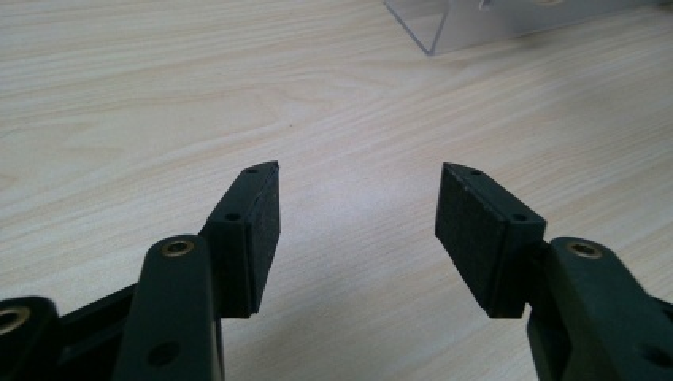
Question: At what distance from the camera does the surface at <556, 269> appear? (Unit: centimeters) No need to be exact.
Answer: 7 cm

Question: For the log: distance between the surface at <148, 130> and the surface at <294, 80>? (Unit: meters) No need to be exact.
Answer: 0.08 m

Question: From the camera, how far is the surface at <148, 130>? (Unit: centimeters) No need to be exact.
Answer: 16 cm

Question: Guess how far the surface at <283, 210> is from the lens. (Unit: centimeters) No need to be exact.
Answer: 15 cm

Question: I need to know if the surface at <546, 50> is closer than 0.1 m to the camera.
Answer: no

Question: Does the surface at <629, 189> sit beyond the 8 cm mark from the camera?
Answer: yes

